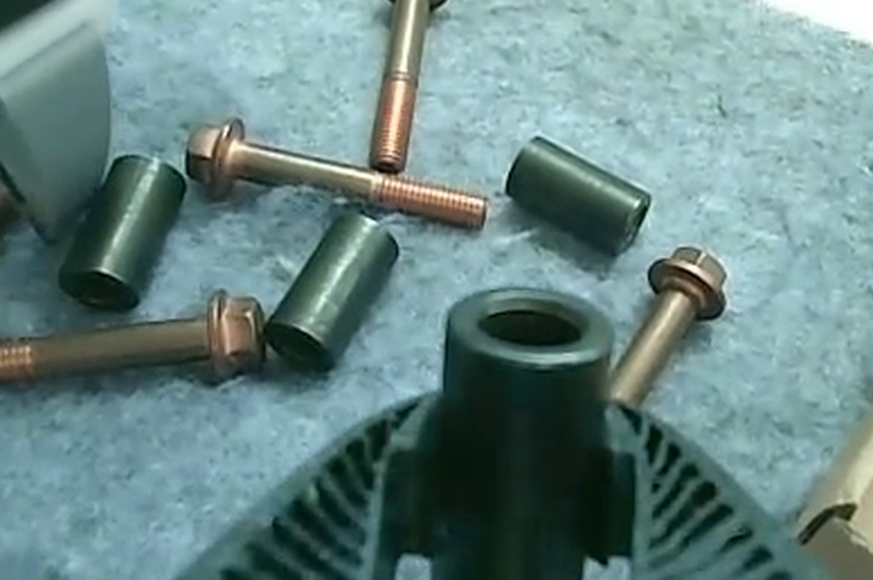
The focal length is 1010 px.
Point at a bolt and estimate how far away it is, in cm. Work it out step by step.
Position in the image: (662, 320)
Endpoints: (651, 388), (700, 251)
Apparent size = √((700 - 651)² + (388 - 251)²) = 145 px
Real size ≈ 3.6 cm
Depth = focal length · real size / apparent size = 1010 · 3.6 / 145 = 25.1 cm
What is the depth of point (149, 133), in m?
0.269
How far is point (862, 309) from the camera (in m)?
0.262
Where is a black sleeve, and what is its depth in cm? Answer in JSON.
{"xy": [523, 455], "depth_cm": 10.7}
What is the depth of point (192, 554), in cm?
20.5
